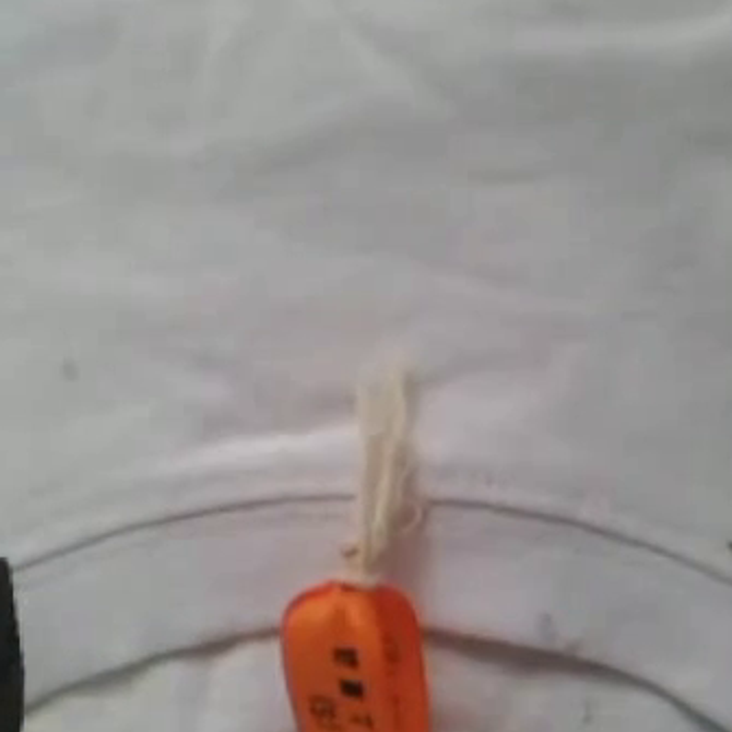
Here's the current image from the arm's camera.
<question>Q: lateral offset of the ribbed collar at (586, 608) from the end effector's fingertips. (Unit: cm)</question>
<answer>Right 2.3 cm</answer>
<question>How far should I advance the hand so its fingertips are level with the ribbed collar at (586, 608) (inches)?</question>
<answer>0.9 in</answer>
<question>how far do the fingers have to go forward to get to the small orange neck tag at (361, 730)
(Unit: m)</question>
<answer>0.005 m</answer>
